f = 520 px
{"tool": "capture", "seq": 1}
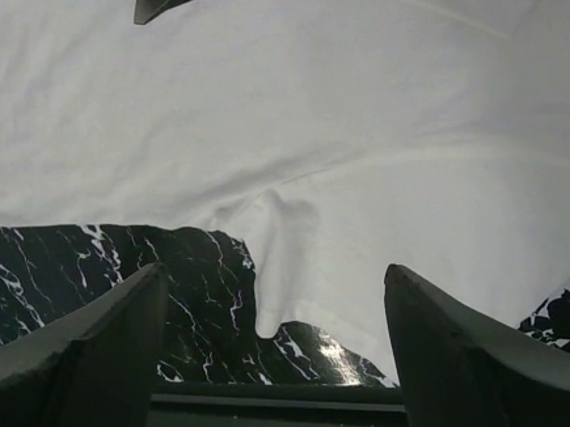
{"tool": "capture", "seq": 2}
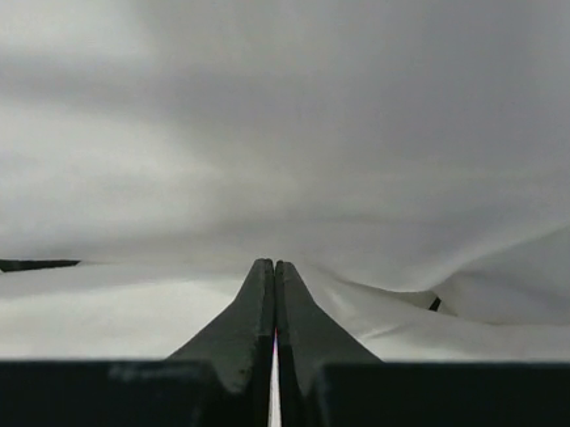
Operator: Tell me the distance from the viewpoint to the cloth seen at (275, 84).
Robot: Close to 13.8 centimeters.
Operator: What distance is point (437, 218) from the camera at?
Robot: I'd estimate 15.0 centimeters.
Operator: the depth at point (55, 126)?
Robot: Roughly 16.3 centimeters.
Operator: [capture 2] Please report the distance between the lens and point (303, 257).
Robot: Maybe 16.9 centimeters.
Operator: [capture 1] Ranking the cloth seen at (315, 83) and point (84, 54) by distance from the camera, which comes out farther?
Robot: My answer is point (84, 54).
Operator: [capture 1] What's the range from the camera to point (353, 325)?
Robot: Approximately 33.7 centimeters.
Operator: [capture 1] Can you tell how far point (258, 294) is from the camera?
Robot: About 34.1 centimeters.
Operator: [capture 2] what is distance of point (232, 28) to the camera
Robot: Looks like 13.5 centimeters.
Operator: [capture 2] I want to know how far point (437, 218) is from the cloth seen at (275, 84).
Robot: approx 6.0 centimeters
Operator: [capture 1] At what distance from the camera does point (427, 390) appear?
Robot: Its depth is about 10.9 centimeters.
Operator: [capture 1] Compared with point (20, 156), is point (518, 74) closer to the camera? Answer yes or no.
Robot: Yes.
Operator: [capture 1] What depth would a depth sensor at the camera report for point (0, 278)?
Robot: 49.5 centimeters or so.
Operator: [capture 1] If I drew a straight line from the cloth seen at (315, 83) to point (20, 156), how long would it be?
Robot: My estimate is 24.5 centimeters.
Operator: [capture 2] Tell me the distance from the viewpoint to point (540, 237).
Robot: I'd estimate 14.5 centimeters.
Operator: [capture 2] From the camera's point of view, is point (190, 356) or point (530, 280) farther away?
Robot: The more distant is point (530, 280).
